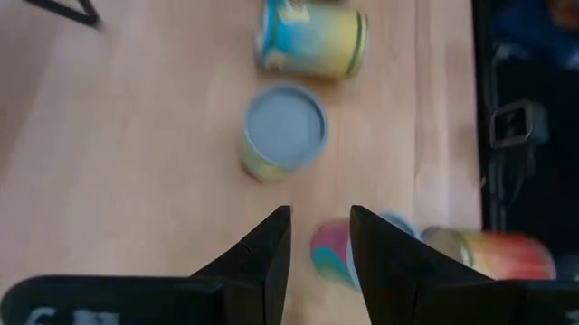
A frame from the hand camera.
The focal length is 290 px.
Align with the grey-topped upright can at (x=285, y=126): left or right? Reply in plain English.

For alignment with the grey-topped upright can at (x=285, y=126), the direction of travel is left.

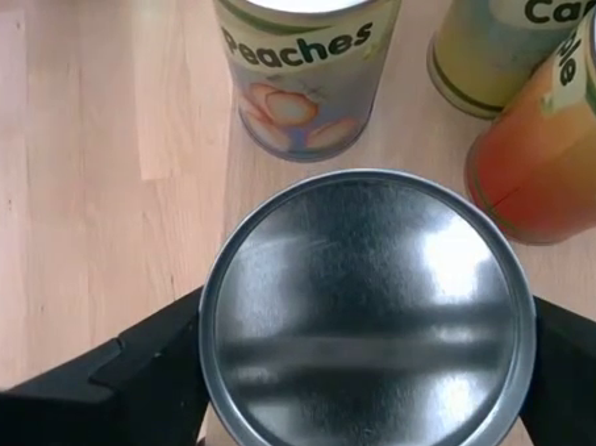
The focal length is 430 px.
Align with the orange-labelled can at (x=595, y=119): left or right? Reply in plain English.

For alignment with the orange-labelled can at (x=595, y=119), the direction of travel is right.

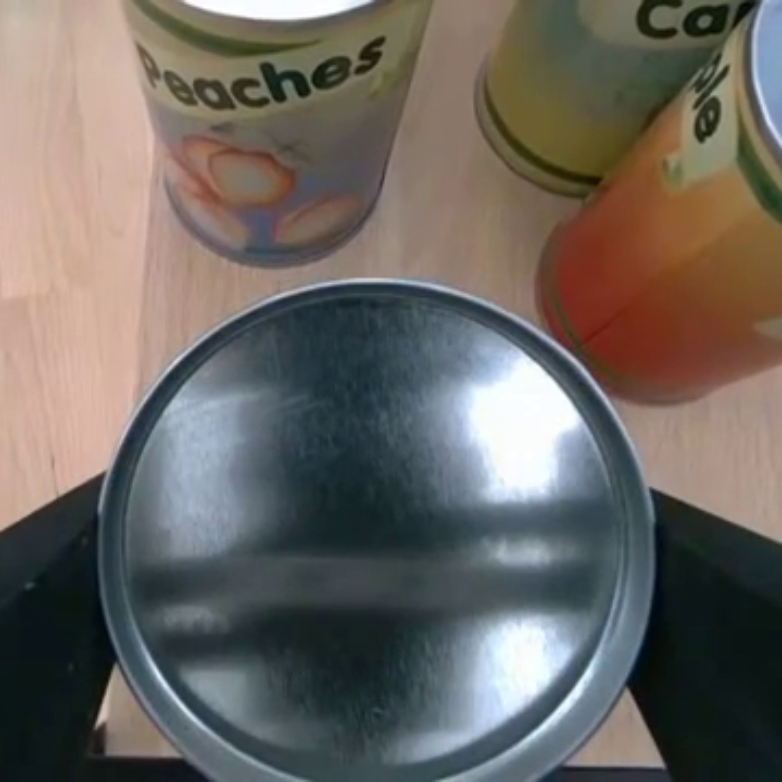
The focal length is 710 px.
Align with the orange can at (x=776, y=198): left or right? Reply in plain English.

For alignment with the orange can at (x=776, y=198), the direction of travel is right.

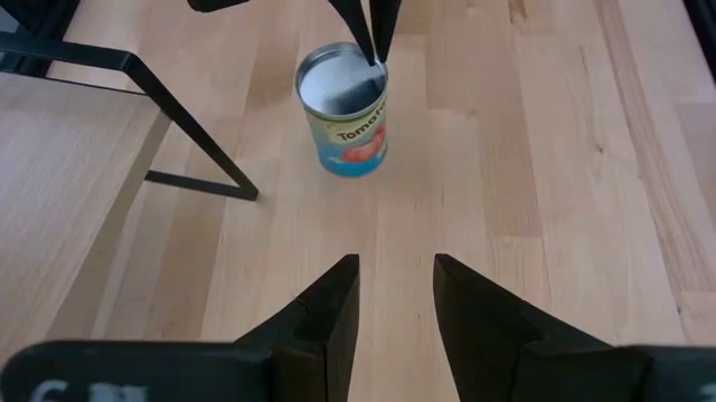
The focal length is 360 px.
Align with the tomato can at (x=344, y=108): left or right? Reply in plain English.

For alignment with the tomato can at (x=344, y=108), the direction of travel is left.

